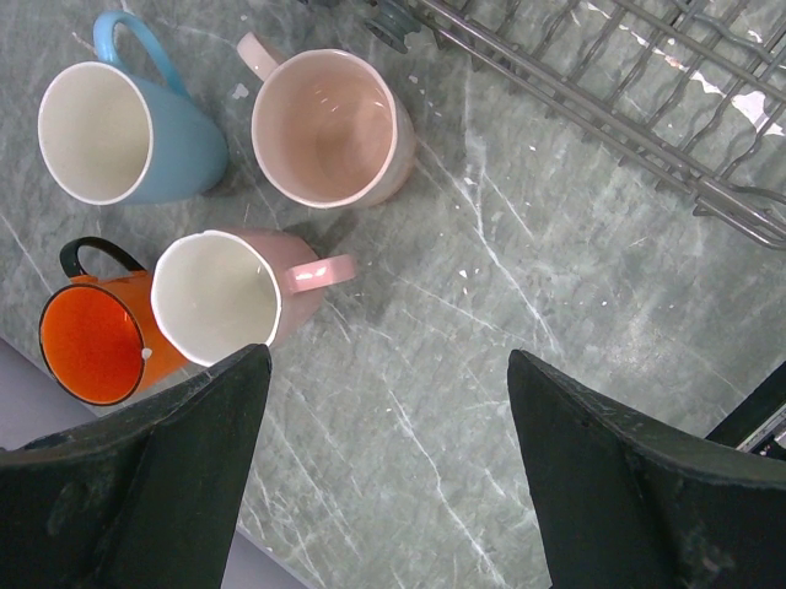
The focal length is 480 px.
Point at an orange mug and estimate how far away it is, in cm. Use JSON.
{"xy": [105, 349], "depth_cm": 38.4}
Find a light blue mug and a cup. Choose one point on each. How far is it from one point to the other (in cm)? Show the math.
Light blue mug: at (124, 138), depth ≈ 33.5 cm
Cup: at (332, 129), depth ≈ 35.4 cm
Offset across the image ≈ 14.5 cm
Depth offset = 35.4 - 33.5 = 1.9 cm
Straight-line distance = √(offset across the image² + depth offset²) = √(14.5² + 1.9²) = 14.6 cm
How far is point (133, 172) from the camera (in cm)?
34.3
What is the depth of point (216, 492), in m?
0.117
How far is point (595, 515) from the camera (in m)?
0.092
